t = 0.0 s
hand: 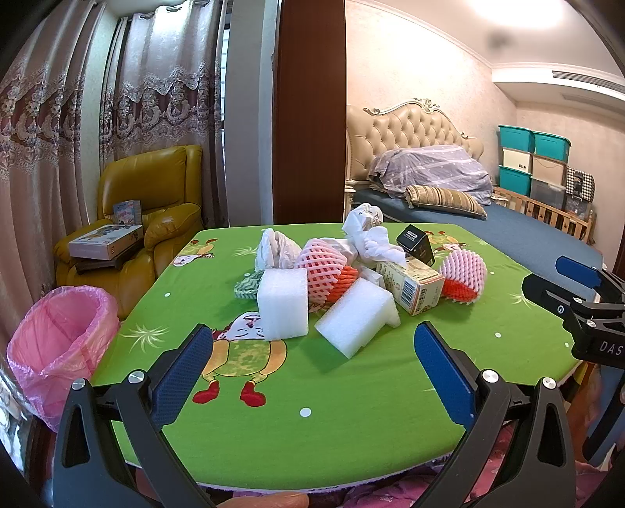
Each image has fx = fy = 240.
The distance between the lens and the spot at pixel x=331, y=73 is 70.2 cm.
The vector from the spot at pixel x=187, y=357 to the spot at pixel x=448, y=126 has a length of 294.9 cm.
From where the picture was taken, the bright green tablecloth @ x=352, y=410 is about 18.5 cm away.
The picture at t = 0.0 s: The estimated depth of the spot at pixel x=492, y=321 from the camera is 27.8 cm.
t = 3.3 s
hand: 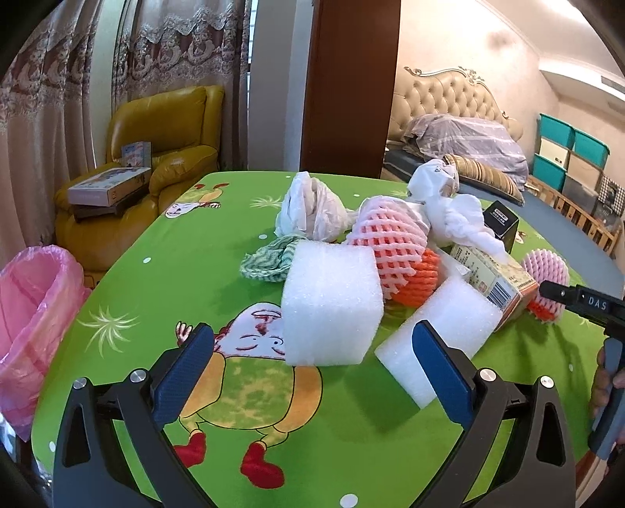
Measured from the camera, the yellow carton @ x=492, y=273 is 18.0 cm away.
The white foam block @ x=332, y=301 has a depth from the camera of 11.9 cm.
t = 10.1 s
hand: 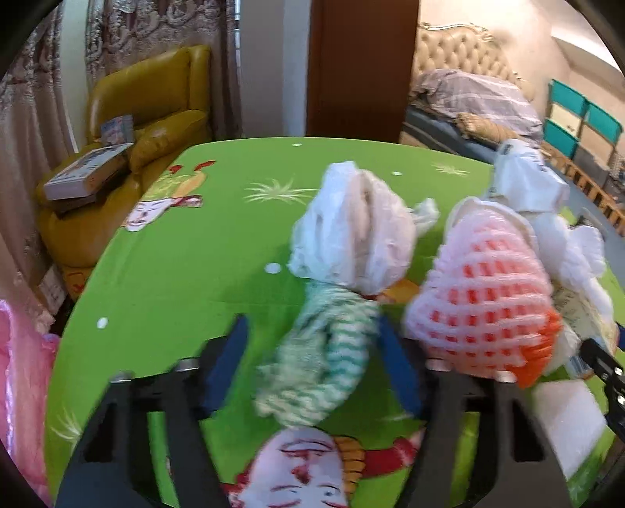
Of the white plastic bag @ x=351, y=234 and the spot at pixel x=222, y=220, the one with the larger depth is the spot at pixel x=222, y=220.
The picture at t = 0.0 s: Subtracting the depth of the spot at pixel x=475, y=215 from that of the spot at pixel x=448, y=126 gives 79.8 cm.
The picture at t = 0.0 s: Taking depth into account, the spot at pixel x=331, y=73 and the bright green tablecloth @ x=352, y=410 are 97.4 cm apart.
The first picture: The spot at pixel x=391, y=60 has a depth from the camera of 176.4 cm.
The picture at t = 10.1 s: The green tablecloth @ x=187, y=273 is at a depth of 16.1 cm.
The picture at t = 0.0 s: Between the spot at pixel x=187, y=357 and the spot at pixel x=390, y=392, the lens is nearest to the spot at pixel x=187, y=357.
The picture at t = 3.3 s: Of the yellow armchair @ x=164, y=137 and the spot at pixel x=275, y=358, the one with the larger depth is the yellow armchair @ x=164, y=137.
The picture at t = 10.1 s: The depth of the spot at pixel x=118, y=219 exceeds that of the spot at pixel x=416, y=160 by 30.6 cm.
